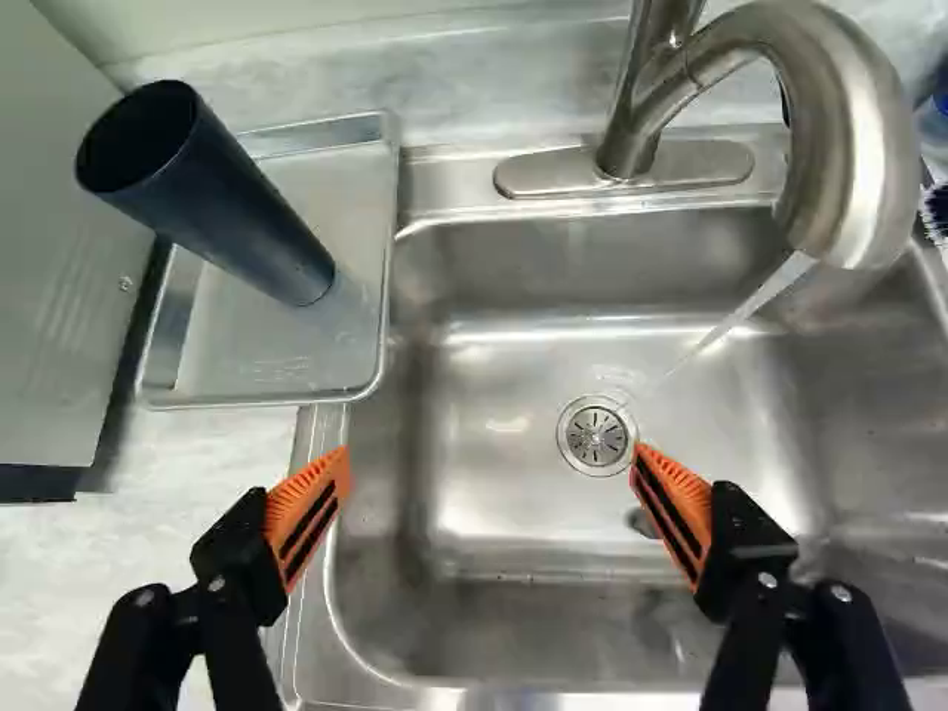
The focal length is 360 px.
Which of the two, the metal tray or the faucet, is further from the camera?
The metal tray.

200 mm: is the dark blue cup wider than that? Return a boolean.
False

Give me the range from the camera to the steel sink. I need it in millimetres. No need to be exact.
449 mm.

